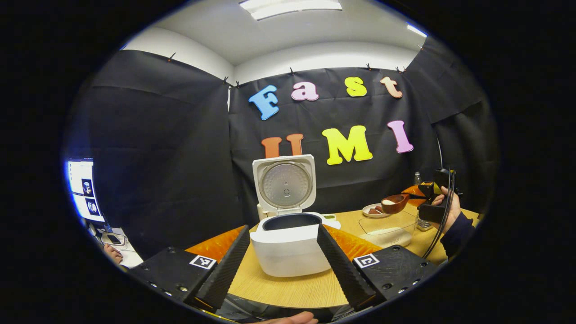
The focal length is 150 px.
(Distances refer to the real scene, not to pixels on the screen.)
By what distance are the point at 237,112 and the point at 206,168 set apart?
1.967ft

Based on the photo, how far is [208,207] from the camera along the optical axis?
777mm

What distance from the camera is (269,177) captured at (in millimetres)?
518

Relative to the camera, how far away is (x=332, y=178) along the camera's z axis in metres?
0.925

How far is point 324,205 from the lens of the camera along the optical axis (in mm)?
911

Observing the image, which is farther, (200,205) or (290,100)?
(290,100)

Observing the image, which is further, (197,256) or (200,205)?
(200,205)

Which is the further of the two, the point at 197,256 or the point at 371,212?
the point at 371,212

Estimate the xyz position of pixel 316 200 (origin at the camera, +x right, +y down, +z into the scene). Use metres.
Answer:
(0.196, 0.280, 0.927)

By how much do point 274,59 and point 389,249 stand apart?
2.390 m

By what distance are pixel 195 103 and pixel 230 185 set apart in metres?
0.729

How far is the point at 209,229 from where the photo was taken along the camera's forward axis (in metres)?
0.730

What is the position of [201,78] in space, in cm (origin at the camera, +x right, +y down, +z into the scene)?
(-68.5, -78.7, 79.4)

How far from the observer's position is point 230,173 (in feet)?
3.250

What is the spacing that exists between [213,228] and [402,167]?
137.4 cm

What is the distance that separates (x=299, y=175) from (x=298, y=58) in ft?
6.591

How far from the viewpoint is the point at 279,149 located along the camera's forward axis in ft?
3.351

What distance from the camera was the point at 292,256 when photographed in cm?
24.9

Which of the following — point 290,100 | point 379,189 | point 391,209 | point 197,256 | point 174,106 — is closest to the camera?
point 197,256

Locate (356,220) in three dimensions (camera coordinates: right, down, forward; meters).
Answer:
(0.356, 0.327, 0.621)

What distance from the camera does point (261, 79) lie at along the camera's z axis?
3.625 ft

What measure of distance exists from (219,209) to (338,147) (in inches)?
36.90

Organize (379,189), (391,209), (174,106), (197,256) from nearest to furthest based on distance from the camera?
(197,256) → (391,209) → (174,106) → (379,189)
